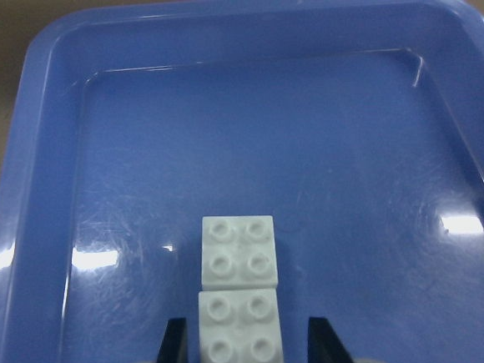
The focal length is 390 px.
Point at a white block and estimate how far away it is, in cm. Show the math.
Location: (238, 320)
Edges: (200, 335), (280, 332)
Span in pixels = √((280 - 200)² + (335 - 332)²) = 80 px
True span ≈ 3.2 cm
Depth = focal length · true span / span in pixels = 390 · 3.2 / 80 = 15.6 cm
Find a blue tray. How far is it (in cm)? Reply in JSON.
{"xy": [329, 117], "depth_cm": 23.0}
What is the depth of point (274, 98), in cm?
23.8
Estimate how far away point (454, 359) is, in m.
0.165
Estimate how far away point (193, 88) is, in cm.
24.3
